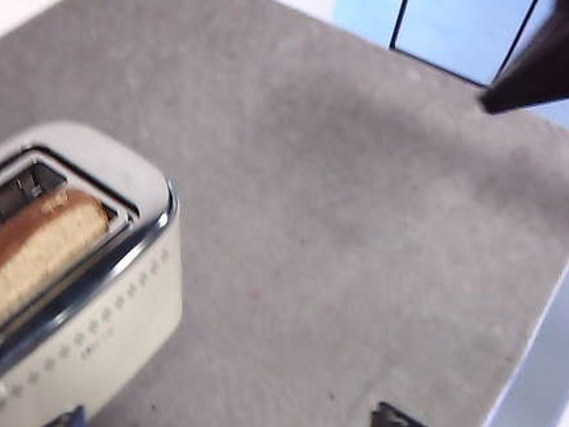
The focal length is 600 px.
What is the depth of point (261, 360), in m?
0.58
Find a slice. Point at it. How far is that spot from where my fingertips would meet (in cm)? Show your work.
Where the fingertips would meet: at (229, 424), depth ≈ 13.3 cm
Slice: at (37, 251), depth ≈ 39.8 cm
Ahead = object depth − fingertip depth = 39.8 − 13.3 = 26.5 cm
Right of the fingertips ≈ -12.8 cm
Down from the fingertips ≈ -6.2 cm
Total distance = √(ahead² + right² + down²) = √(26.5² + (-12.8)² + (-6.2)²) = 30.1 cm
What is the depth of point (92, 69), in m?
0.81
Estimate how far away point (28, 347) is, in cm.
38.3
